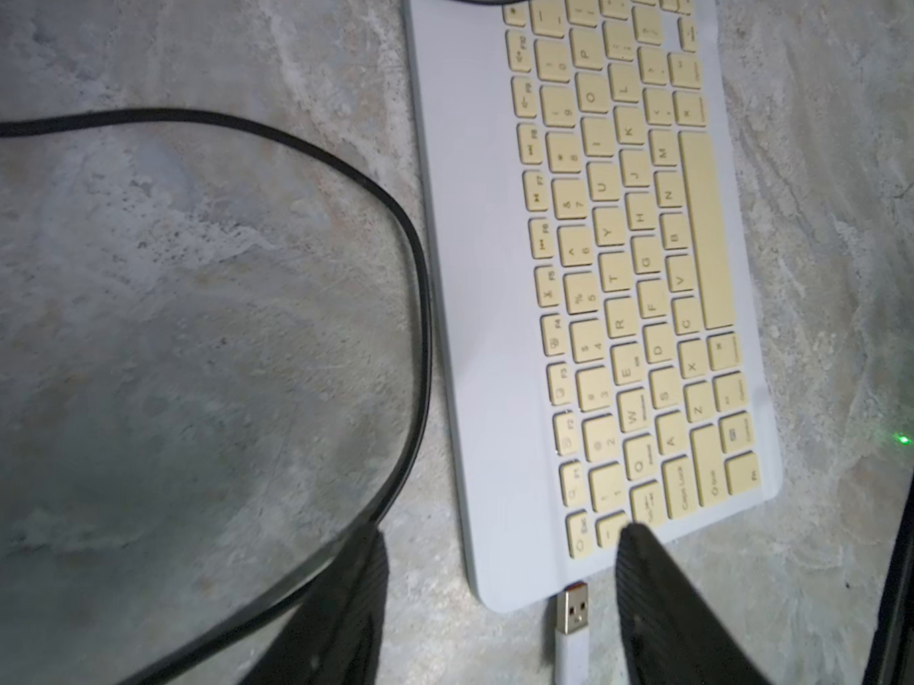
Q: Is the yellow-keyed keyboard at (603, 81) leftward or rightward of the gripper? Tell me briefly.
A: Right, no doubt.
Q: Please tell me how far I should go up or down in the gripper frame to center on the yellow-keyed keyboard at (603, 81). Tell me briefly.
A: 3.0 inches up.
Q: would 13 inches of forward travel leave the gripper short of the yellow-keyed keyboard at (603, 81)
A: no
